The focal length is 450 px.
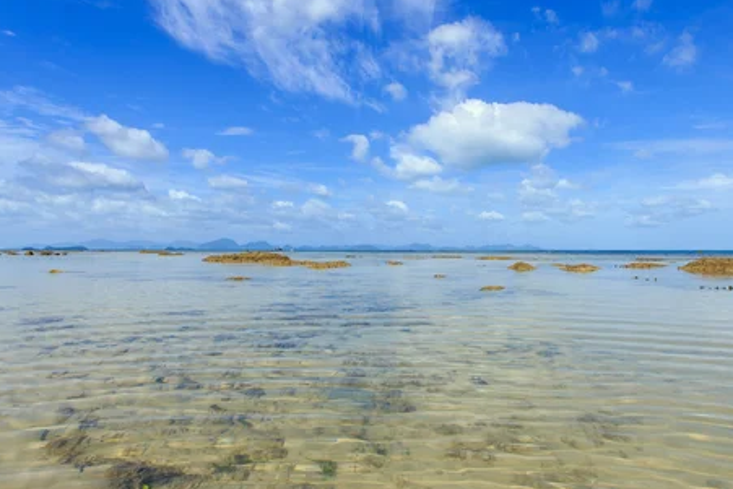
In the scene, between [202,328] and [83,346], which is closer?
[83,346]

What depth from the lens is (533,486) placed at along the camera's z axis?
628 cm

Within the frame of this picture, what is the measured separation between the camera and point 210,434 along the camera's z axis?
8139 mm

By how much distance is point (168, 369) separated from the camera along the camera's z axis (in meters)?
12.3

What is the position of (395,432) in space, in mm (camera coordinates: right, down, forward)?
(546, 3411, 8145)

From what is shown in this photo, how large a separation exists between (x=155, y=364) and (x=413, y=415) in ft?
25.3

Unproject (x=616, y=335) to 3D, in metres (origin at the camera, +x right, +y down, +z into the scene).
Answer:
(9.35, 3.43, 16.45)

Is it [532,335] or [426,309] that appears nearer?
[532,335]

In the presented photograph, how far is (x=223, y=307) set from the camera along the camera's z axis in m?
23.4

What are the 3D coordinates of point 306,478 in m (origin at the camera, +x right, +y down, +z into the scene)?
(-0.85, 3.40, 6.61)

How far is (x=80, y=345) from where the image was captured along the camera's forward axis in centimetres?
1512

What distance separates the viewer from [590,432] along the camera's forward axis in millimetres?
7980

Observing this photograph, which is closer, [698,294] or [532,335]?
[532,335]

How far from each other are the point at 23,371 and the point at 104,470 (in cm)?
727

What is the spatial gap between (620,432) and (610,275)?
45.2 metres

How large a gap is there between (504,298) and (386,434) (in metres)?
21.7

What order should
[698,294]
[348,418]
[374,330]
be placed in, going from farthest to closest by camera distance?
1. [698,294]
2. [374,330]
3. [348,418]

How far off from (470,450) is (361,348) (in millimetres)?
7607

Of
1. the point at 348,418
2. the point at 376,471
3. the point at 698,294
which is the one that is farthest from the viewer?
the point at 698,294

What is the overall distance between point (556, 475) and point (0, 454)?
8688 mm

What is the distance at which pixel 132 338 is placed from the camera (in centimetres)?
1609

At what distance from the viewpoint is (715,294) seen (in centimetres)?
2849

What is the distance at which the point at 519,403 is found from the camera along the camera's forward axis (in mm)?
9536
